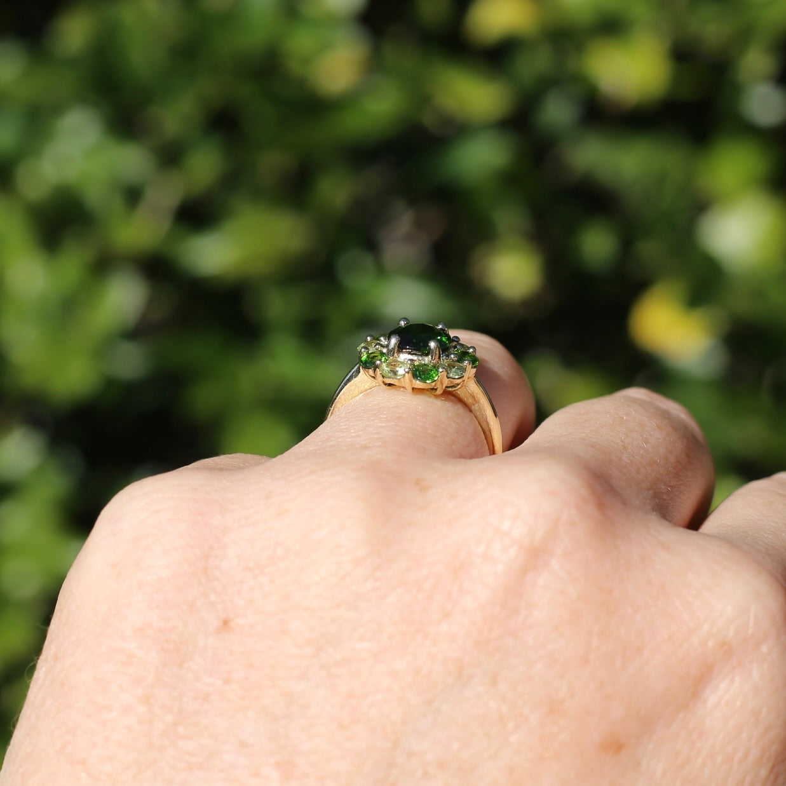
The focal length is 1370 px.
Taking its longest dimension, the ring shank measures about 2.0 cm.
